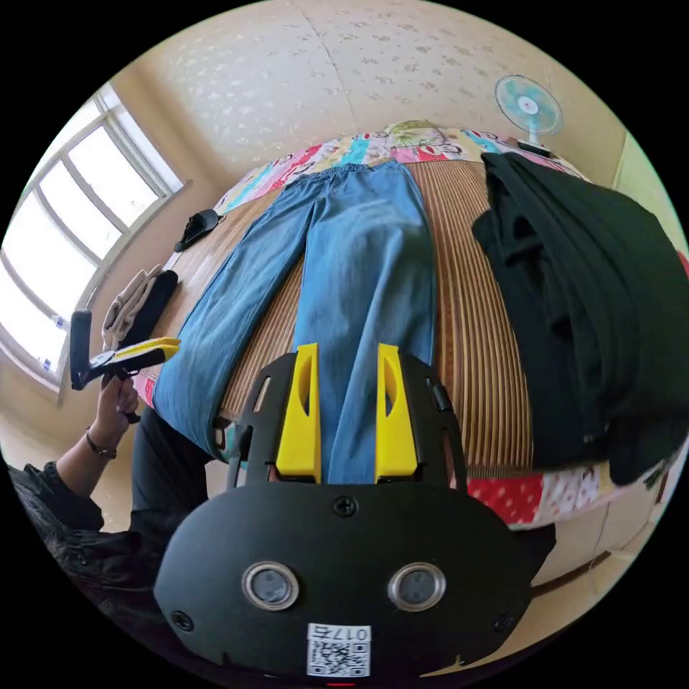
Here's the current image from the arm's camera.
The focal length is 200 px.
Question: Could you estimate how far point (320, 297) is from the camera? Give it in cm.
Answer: ~25.7cm

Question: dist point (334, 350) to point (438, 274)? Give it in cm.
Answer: ~17.8cm

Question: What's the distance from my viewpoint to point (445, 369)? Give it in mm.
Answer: ~195mm

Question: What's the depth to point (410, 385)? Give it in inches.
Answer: ~3.5in

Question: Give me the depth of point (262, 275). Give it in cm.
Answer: ~35.9cm

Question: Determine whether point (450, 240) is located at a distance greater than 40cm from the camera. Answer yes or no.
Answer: No

